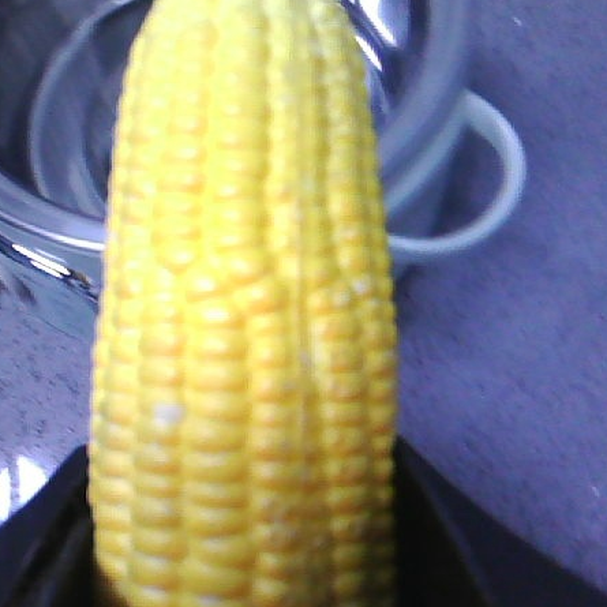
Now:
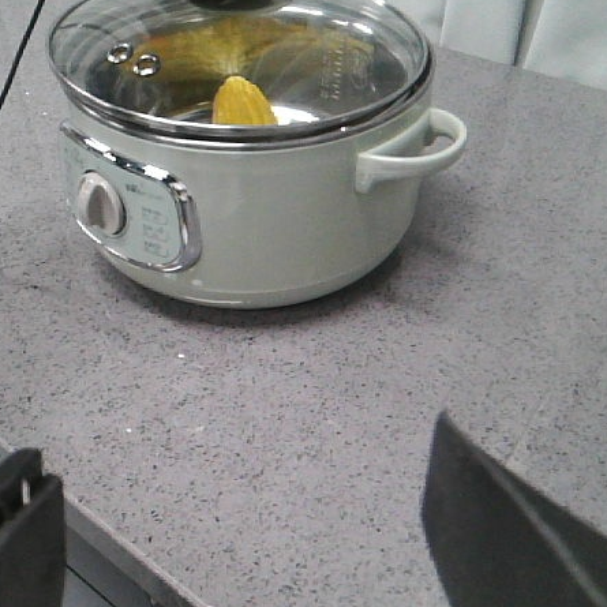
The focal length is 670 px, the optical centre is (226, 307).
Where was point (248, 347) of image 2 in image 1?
hidden
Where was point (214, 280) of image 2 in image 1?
hidden
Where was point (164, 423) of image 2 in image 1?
hidden
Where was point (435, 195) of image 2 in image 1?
hidden
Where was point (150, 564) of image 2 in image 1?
out of view
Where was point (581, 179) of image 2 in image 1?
out of view
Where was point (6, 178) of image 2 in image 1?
out of view
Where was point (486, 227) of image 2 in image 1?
[549, 179]
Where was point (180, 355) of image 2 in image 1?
hidden
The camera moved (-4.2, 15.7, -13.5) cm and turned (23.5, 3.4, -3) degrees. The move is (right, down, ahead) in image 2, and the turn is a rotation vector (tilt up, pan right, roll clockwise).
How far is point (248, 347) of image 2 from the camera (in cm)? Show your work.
Same point in image 1: hidden, so can't triangulate
Depth by eye: about 43.1 cm
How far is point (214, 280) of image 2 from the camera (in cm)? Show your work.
Same point in image 1: hidden, so can't triangulate
Depth by eye: about 40.8 cm
